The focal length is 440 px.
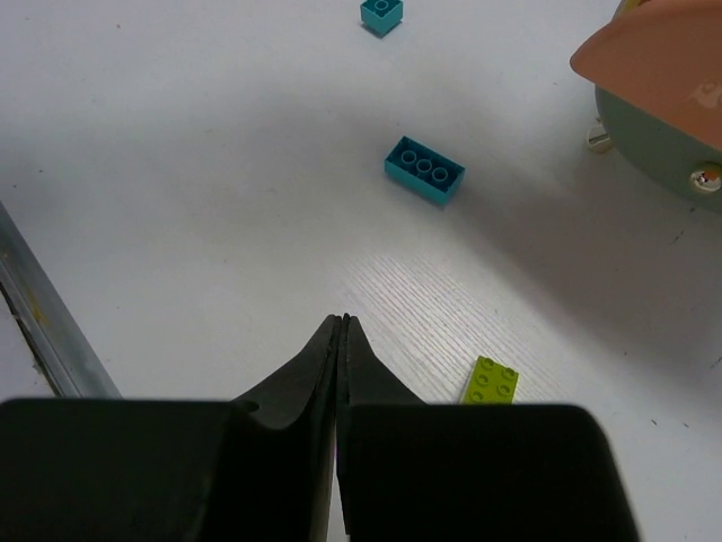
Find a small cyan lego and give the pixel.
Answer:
(380,10)

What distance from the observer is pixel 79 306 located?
1.281 ft

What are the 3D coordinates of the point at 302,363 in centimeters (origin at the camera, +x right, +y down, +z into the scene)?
(-1.3, 2.0, 10.2)

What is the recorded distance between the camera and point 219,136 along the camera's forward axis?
0.439 m

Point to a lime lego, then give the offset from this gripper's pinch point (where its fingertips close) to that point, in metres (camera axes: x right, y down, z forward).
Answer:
(491, 381), offset (0.098, 0.056, 0.162)

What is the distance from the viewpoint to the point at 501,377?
31.5 centimetres

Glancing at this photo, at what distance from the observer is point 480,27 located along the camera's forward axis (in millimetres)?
456

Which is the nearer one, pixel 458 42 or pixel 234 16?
pixel 458 42

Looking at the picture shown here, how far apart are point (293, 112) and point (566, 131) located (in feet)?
0.859

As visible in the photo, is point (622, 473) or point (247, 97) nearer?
point (622, 473)

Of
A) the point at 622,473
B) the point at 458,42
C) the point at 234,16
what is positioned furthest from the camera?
the point at 234,16

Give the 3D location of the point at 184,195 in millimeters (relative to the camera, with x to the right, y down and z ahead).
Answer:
(-168, -78, 419)

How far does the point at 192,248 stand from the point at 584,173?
1.176 feet

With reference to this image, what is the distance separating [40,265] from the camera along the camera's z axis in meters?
0.409

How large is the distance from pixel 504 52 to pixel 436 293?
26.6 cm

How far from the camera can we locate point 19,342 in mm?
376

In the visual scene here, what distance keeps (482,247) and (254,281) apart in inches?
7.77

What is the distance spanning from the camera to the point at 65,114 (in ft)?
1.532

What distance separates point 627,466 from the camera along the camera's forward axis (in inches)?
12.23
